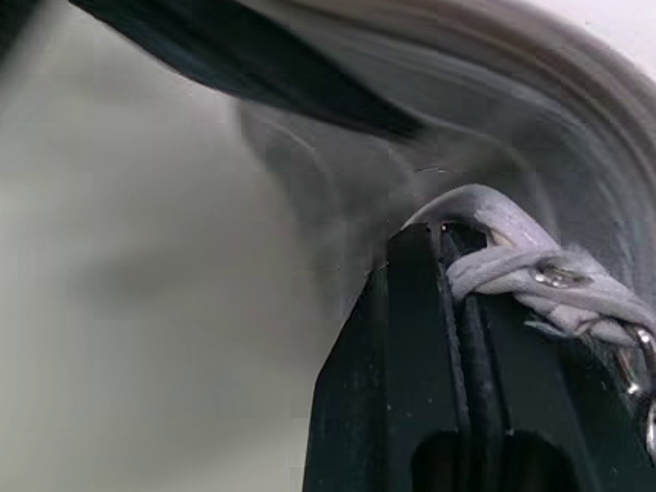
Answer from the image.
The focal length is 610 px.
Check whether the spot at (538, 312) lies at a greater depth than the spot at (384, 134). (Y/N) N
The spot at (464, 88) from the spot at (504, 236), distance? 22 millimeters
The spot at (135, 3) — depth? 89 millimeters
Using depth, how far is the spot at (496, 220) from the spot at (538, 312)? 16 millimeters
Compute the depth of the spot at (464, 88) in camera coordinates. 82 millimeters
Estimate the distance between the camera and the spot at (358, 54). 84 millimeters
Could you tell me how far apart the spot at (358, 54) and the spot at (384, 134) really are? 17 millimeters
Please report the distance between the lens and the spot at (504, 236). 76 millimeters
